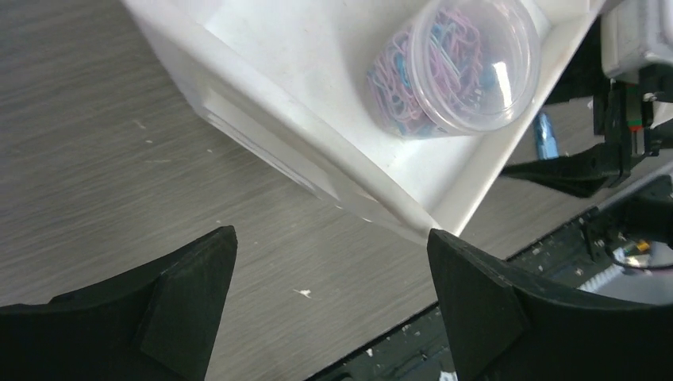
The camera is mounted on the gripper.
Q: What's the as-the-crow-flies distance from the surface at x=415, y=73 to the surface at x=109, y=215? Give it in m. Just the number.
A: 0.313
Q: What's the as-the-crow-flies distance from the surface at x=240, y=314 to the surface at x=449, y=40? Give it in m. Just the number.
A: 0.336
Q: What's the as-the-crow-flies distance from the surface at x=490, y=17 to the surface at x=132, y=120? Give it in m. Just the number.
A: 0.312
